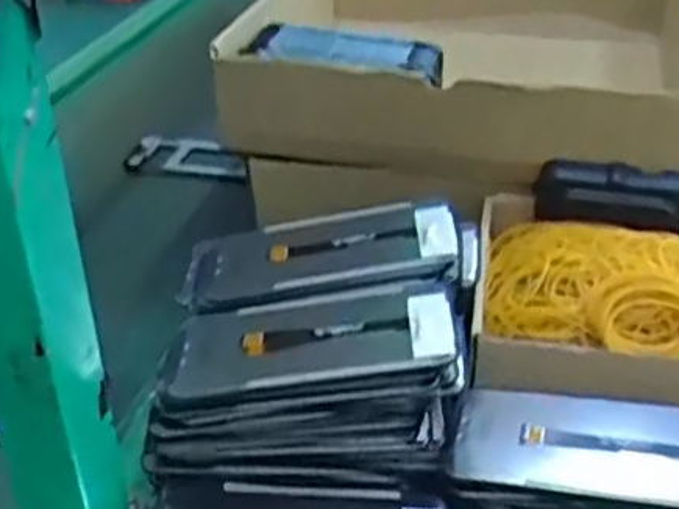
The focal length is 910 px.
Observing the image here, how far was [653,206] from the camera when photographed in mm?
642

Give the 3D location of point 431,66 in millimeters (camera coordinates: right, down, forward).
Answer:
(73, -148, 720)

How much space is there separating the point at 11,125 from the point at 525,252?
359 mm

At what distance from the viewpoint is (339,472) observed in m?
0.522

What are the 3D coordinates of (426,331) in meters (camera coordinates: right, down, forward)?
(0.047, 0.042, 0.496)

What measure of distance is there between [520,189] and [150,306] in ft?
1.270

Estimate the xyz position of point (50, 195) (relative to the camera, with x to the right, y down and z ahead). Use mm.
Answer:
(-125, -25, 391)

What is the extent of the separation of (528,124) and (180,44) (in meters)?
0.995

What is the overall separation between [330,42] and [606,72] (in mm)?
365

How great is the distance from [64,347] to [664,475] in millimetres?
317

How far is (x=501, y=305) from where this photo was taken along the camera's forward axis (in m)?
0.587

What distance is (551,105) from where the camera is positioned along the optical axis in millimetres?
649

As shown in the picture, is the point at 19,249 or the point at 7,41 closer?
the point at 7,41

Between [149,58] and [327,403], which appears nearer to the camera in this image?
[327,403]

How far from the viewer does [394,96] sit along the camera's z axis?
66.7 centimetres

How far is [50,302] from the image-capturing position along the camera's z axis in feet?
1.331

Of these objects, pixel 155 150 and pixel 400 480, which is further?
pixel 155 150

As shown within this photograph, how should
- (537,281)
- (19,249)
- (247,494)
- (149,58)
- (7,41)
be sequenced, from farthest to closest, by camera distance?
(149,58) → (537,281) → (247,494) → (19,249) → (7,41)

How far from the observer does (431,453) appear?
20.39 inches

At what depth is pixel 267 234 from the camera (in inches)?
23.69

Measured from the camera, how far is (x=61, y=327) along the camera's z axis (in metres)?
0.418

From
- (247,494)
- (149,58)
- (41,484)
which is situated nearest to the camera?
(41,484)

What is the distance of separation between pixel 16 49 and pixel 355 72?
348mm
